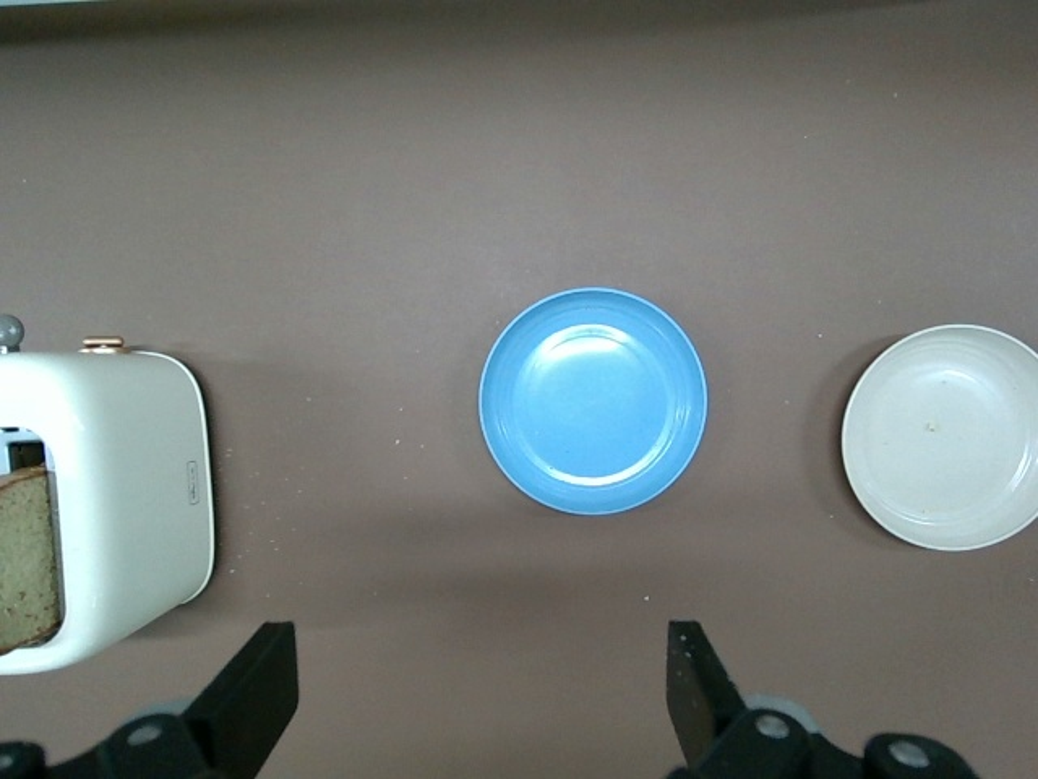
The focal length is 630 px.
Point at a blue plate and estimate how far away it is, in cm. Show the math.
Position in the image: (592, 388)
Opposite edges: (480, 400), (706, 400)
Size in pixels = 706 − 480 = 226 px
Actual size ≈ 19.8 cm
Distance = focal length × actual size / size in pixels = 630 × 19.8 / 226 = 55.2 cm
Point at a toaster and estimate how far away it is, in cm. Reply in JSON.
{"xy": [109, 414], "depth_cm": 44.6}
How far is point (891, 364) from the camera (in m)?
0.55
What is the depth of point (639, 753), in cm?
58.4
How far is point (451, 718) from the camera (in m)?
0.59
